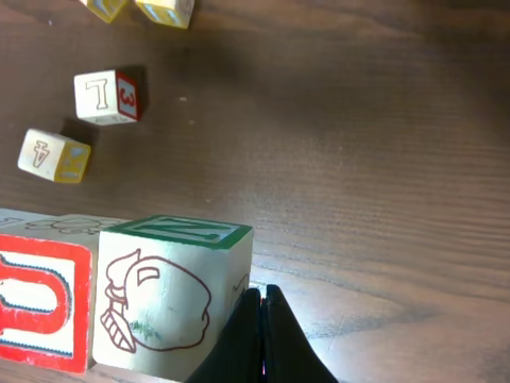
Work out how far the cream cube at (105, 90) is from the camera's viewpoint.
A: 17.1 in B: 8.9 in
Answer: B: 8.9 in
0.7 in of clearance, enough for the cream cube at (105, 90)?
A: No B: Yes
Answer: A: No
